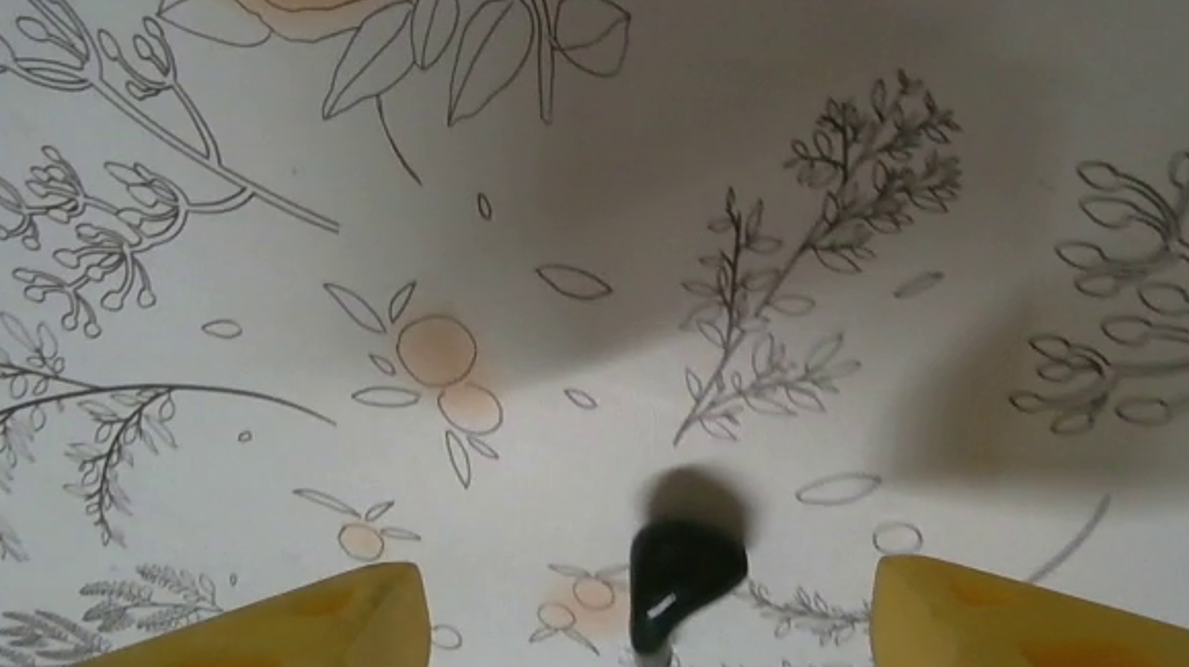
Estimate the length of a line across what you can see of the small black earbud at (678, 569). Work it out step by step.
Real size ≈ 1.8 cm
Edges: (631, 627), (714, 528)
Size in pixels = √((714 - 631)² + (627 - 528)²) = 129 px
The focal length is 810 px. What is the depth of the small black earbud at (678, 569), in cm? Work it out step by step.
Depth = focal length × real size / size in pixels = 810 × 1.8 / 129 = 11.3 cm
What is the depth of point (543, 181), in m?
0.100
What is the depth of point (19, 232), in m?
0.123
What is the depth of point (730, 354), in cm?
10.4
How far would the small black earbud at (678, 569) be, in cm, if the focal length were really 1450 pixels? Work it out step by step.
Depth = focal length × real size / size in pixels = 1450 × 1.8 / 129 = 20.2 cm
